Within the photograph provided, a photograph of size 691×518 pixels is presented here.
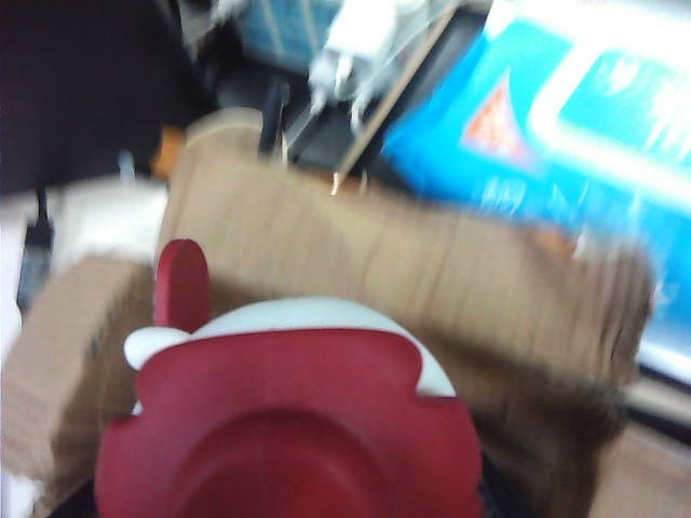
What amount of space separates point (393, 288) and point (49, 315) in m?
0.16

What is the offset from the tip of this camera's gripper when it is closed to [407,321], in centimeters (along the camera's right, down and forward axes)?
(3.0, -1.3, 9.1)

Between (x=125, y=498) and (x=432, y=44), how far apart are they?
302mm

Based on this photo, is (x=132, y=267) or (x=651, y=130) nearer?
(x=651, y=130)

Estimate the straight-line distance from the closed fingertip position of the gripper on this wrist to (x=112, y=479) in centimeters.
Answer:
3.4

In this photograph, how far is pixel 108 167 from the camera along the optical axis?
14.44 inches

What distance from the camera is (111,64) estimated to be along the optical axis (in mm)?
285

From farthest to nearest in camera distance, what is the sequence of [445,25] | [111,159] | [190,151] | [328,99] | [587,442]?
[328,99], [111,159], [445,25], [190,151], [587,442]

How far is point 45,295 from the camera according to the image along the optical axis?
23.8cm

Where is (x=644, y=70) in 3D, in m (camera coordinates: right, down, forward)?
(0.124, -0.079, 0.209)

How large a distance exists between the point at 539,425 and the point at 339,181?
12.7 cm

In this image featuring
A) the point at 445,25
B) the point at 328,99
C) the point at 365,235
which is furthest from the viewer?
the point at 328,99

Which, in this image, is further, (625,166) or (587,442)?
(625,166)

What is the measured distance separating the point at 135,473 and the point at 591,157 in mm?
187

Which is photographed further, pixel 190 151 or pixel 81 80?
pixel 81 80

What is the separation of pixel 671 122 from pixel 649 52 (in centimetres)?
4.0

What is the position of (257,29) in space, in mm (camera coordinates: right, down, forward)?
(-82, -198, 429)

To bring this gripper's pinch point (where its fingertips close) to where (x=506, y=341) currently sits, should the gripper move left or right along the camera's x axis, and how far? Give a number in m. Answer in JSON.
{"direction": "right", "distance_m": 0.064}

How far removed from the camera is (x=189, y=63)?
0.29m

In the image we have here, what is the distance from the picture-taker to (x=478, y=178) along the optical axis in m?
0.20

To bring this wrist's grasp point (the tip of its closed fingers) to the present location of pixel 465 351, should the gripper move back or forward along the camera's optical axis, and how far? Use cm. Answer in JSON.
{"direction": "forward", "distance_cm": 8.5}

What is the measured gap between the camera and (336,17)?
1.262 feet

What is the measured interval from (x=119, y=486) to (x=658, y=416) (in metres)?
0.27

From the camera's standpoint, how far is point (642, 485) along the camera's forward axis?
150 millimetres

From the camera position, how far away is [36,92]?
0.974 feet

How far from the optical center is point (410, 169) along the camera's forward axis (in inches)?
8.54

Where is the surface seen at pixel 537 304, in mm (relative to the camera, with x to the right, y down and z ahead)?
(67, 17, 178)
